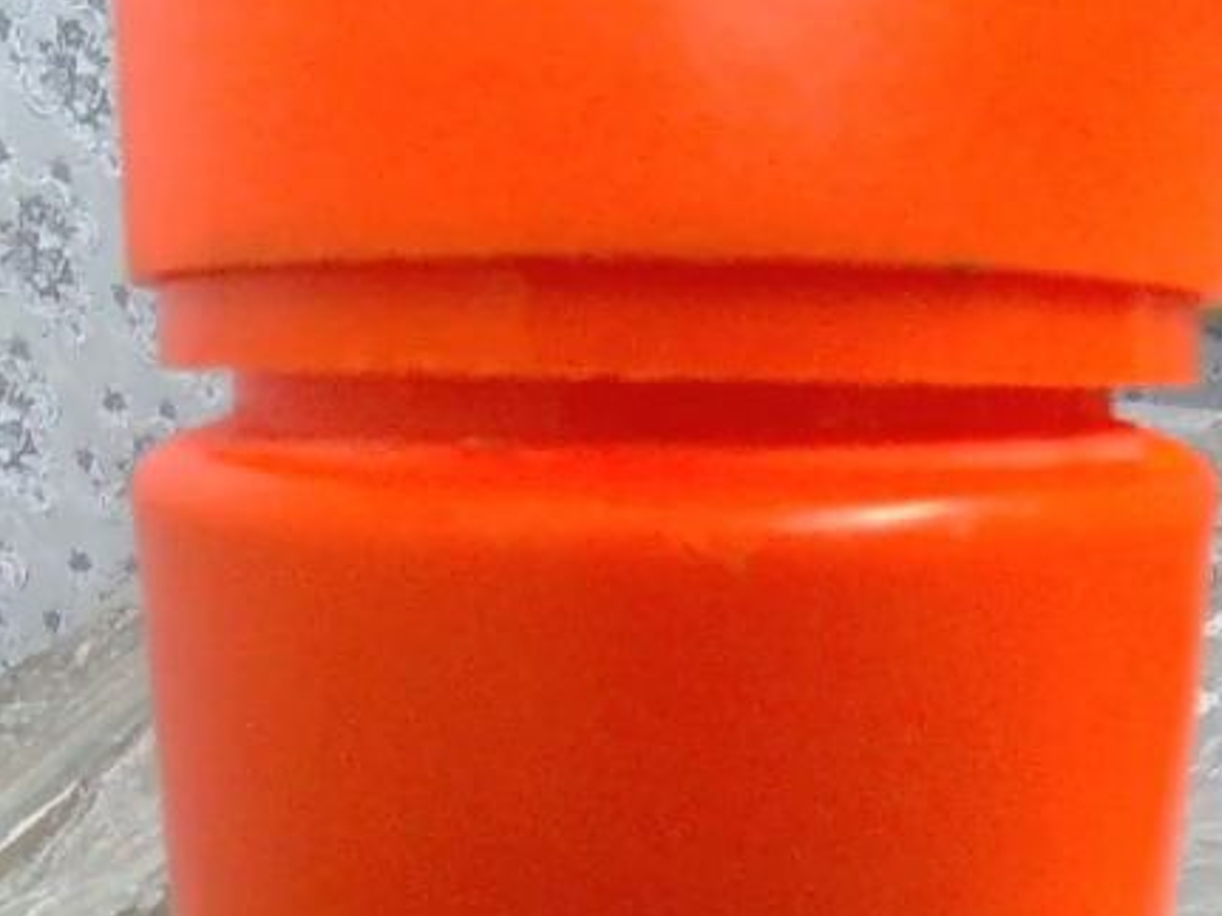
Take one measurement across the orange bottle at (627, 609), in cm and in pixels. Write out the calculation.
Real size: about 4.9 cm
Edge pixels: (146, 609), (1206, 609)
Size in the image = 1206 - 146 = 1060 px
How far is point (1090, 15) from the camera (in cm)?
4.2
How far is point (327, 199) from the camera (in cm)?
4.3
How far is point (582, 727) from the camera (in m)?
0.04
